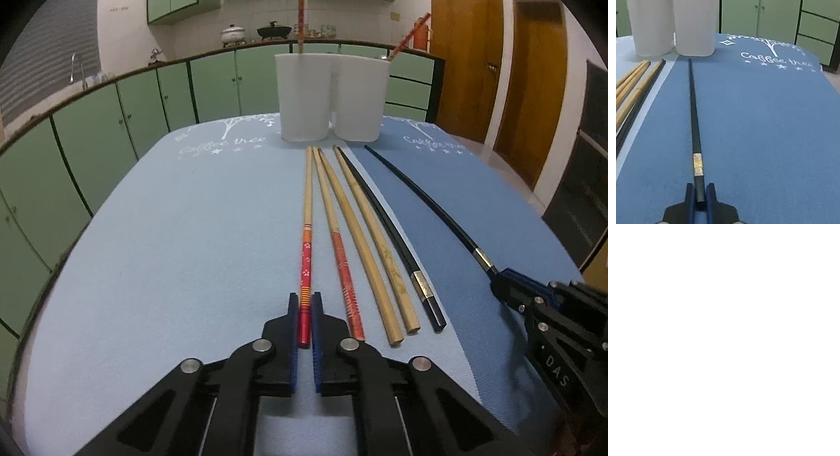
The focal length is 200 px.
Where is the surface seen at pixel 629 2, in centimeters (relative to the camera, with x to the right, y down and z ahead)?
(-15.0, -18.8, 25.6)

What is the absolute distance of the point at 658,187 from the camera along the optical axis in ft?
0.394

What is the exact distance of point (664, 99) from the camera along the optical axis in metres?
0.207

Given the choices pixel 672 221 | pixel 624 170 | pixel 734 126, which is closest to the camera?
pixel 672 221

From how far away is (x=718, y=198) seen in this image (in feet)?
0.389

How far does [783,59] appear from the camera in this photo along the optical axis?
34.2cm

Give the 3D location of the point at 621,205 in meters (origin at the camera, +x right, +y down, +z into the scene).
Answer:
(-0.069, 0.060, 0.104)

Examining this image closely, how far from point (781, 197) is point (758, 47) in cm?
32.5

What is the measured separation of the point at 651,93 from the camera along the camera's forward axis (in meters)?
0.215

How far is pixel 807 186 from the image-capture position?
0.132 meters

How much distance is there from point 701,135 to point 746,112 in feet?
0.185

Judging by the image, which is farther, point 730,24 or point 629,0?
point 730,24

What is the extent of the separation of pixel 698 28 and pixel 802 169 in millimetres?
255

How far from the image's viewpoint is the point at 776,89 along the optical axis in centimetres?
24.4

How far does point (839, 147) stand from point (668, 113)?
175 millimetres

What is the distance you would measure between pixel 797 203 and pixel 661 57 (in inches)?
11.57

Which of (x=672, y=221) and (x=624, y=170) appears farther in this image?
(x=624, y=170)

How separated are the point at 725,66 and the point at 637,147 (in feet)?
0.603

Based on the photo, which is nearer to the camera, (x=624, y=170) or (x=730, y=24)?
(x=624, y=170)

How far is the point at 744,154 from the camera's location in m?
0.153

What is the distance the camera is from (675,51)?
336 millimetres

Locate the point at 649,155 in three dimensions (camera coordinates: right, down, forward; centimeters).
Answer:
(-6.1, 3.3, 14.2)

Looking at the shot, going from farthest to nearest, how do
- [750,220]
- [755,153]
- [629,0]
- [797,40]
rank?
[797,40], [629,0], [755,153], [750,220]
